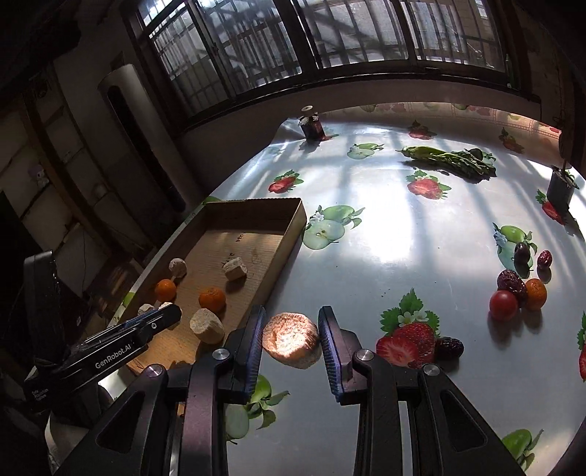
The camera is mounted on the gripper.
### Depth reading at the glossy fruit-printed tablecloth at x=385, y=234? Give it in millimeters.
262 mm.

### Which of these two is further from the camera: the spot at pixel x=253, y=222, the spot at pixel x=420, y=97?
The spot at pixel x=420, y=97.

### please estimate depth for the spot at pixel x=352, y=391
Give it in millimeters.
65 mm.

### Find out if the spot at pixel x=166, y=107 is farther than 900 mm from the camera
Yep.

